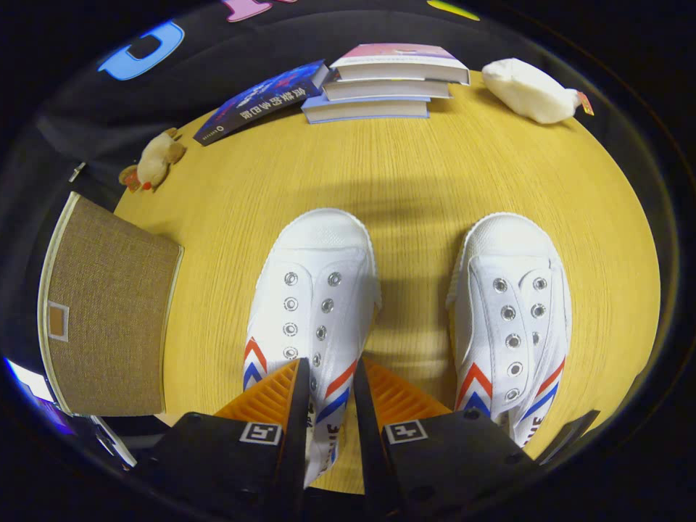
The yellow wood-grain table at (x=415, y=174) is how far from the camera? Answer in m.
The camera's distance to the yellow wood-grain table at (x=415, y=174) comes out to 0.206m.
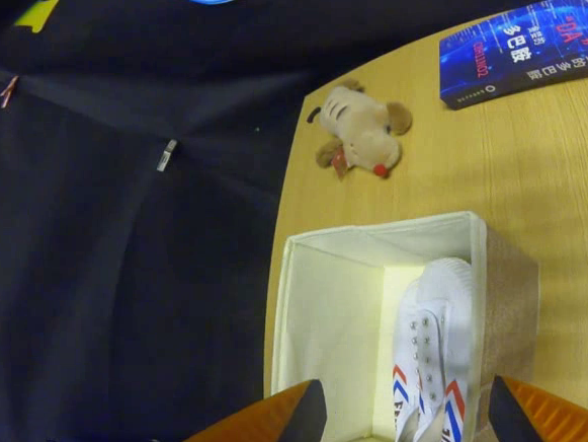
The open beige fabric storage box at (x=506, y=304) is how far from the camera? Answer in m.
The camera's distance to the open beige fabric storage box at (x=506, y=304) comes out to 0.177m.
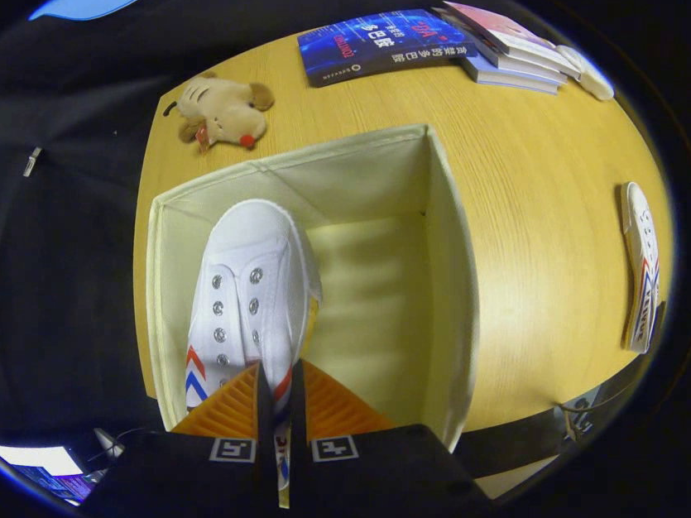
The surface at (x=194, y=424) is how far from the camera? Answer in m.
The camera's distance to the surface at (x=194, y=424) comes out to 0.074m.
